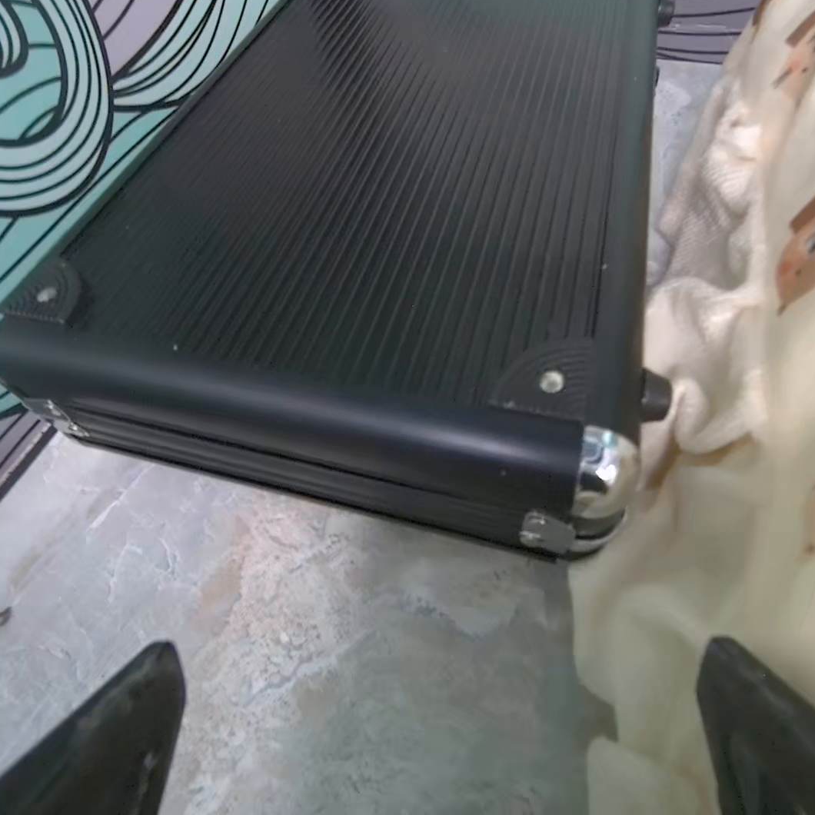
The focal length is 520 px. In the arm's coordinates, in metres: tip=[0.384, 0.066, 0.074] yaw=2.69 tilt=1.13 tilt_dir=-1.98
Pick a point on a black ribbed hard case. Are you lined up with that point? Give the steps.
Black ribbed hard case: pixel (349, 211)
Where the gripper would land if lowered straight down: (463, 697)
Offset right in the picture ≈ -0.033 m
Offset up in the picture ≈ 0.130 m
Picture right, in the arm's axes = (cos(yaw), sin(yaw)) = (cos(2.69), sin(2.69)) = (-0.900, 0.436)
Picture up, in the arm's axes = (-sin(yaw), cos(yaw)) = (-0.436, -0.900)
Move = offset right · picture right + offset up · picture up = -0.033 · (-0.900, 0.436) + 0.130 · (-0.436, -0.900) = (-0.027, -0.131) m
Goal = tip + move = (0.384, 0.066) + (-0.027, -0.131) = (0.357, -0.065) m
Distance to move = √((-0.027)² + (-0.131)²) = 0.134 m
Lined up (within 0.02 m)? 0.134 ≥ 0.02, so no
